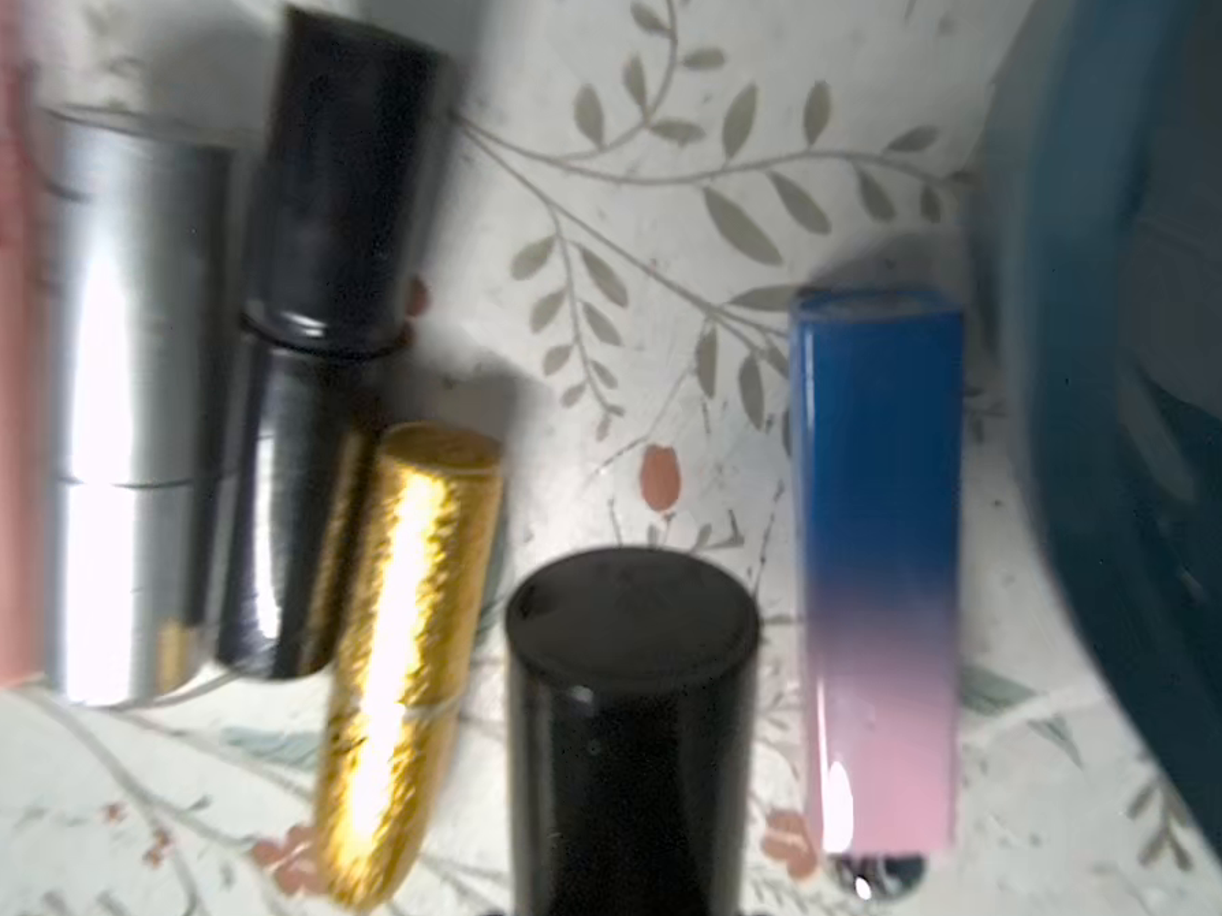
Q: Is the gold glitter lipstick located at (436,480) positioned on the right or on the left of the blue-to-pink lipstick tube located at (874,343), as seen in the image? Return JSON.
A: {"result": "left"}
Q: Hey, can you tell me if the gold glitter lipstick located at (436,480) is wider than 3cm? Return JSON.
A: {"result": false}
